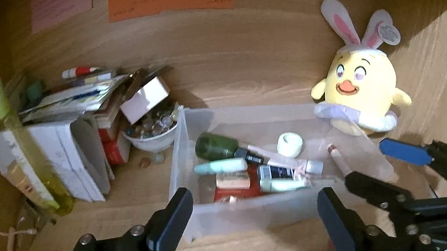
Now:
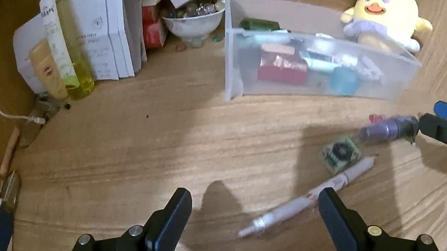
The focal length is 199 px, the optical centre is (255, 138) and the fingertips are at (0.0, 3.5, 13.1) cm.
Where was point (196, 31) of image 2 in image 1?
[156, 147]
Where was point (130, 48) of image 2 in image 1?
[94, 179]
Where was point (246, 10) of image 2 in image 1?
[203, 123]
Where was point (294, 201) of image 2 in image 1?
out of view
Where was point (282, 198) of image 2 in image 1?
out of view
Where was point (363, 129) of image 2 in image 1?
out of view
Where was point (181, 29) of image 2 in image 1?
[141, 146]
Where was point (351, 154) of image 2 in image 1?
out of view
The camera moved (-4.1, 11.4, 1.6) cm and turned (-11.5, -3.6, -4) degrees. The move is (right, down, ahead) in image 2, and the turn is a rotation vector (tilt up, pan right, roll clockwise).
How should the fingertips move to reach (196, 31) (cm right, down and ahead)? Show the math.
Same point in image 1: (156, 147)
Lens distortion: too large to triangulate
Estimated depth ≈ 26.5 cm
Right of the camera ≈ -9.0 cm
Down from the camera ≈ -16.6 cm
From the fingertips = (right, down, depth) - fingertips = (-9.0, -16.6, 26.5) - (0.0, 3.5, 13.1) = (-9.0, -20.1, 13.4) cm
Between the fingers? no
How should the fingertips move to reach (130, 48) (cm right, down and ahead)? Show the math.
Same point in image 1: (94, 179)
Lens distortion: too large to triangulate
Estimated depth ≈ 19.7 cm
Right of the camera ≈ -15.9 cm
Down from the camera ≈ -11.4 cm
From the fingertips = (right, down, depth) - fingertips = (-15.9, -11.4, 19.7) - (0.0, 3.5, 13.1) = (-15.9, -14.9, 6.6) cm
Between the fingers? no
